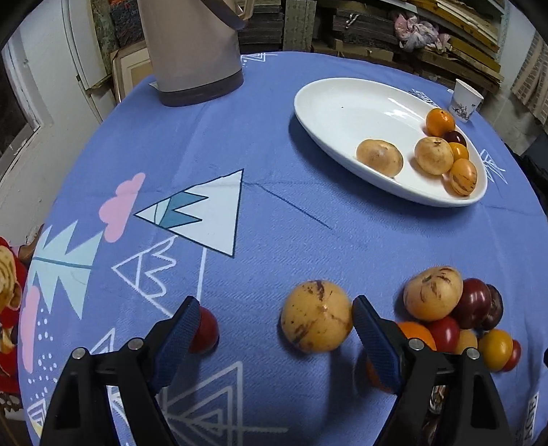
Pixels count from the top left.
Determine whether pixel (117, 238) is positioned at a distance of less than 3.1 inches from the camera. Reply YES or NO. NO
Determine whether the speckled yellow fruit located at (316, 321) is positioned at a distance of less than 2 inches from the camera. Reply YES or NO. NO
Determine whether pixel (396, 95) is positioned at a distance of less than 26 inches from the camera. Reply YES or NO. YES
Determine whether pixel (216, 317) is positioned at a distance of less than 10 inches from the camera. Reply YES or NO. YES
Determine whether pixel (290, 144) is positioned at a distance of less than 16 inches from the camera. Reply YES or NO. YES
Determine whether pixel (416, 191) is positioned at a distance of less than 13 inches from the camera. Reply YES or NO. YES
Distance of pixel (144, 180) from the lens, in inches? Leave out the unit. 8.4
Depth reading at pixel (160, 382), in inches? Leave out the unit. 2.3
